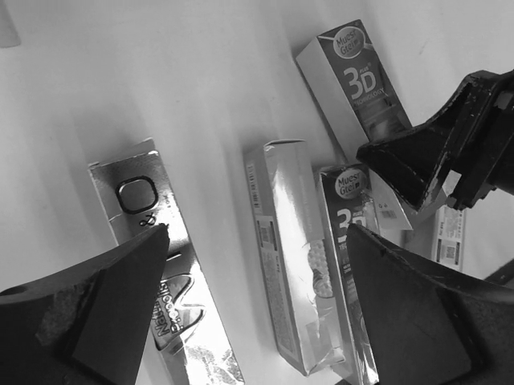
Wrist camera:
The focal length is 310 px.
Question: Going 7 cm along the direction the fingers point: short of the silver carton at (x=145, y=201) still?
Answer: nope

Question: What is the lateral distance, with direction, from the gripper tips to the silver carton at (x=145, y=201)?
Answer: 7.6 cm left

